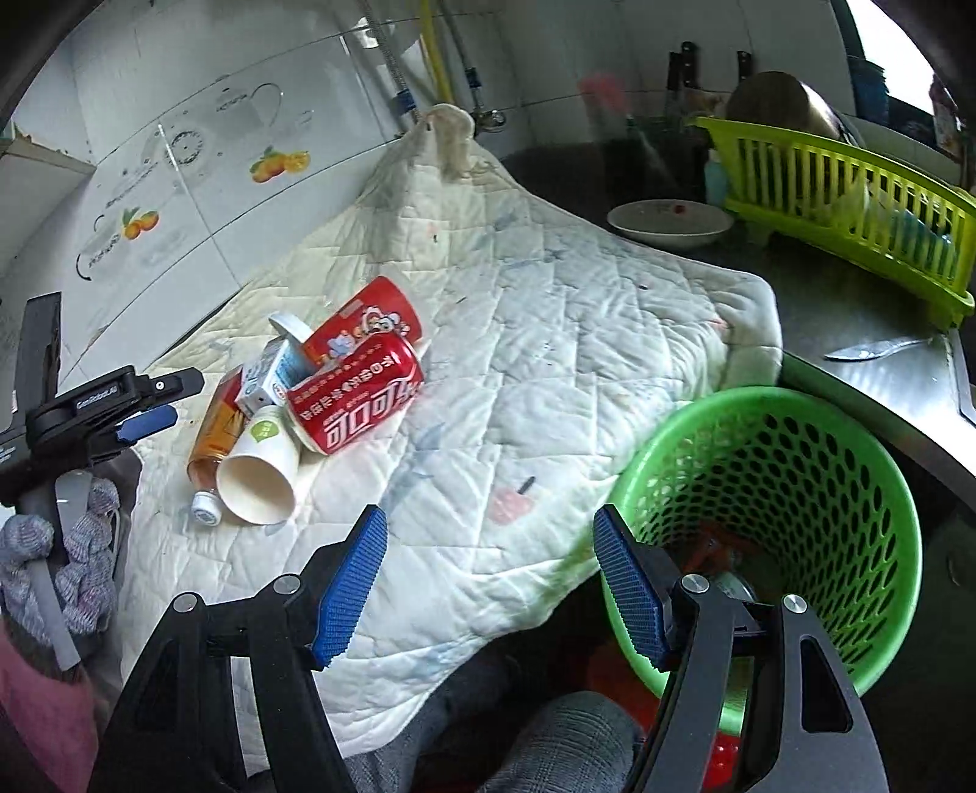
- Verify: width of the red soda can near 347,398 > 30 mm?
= yes
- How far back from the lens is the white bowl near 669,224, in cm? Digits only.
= 46.3
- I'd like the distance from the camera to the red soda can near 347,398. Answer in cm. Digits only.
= 27.3
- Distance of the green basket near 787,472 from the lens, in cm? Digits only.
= 27.8
